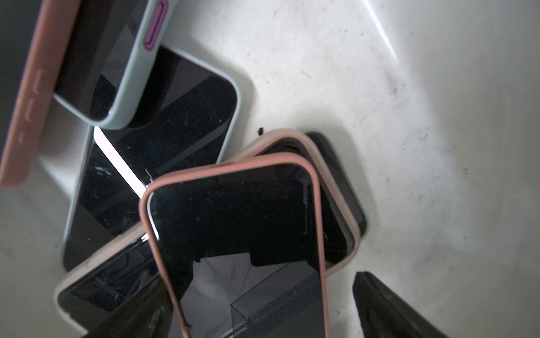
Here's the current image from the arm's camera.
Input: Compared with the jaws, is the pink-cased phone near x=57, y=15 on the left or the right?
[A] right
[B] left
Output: [B]
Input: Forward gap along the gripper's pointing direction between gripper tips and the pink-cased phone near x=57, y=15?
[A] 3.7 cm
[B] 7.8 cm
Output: [A]
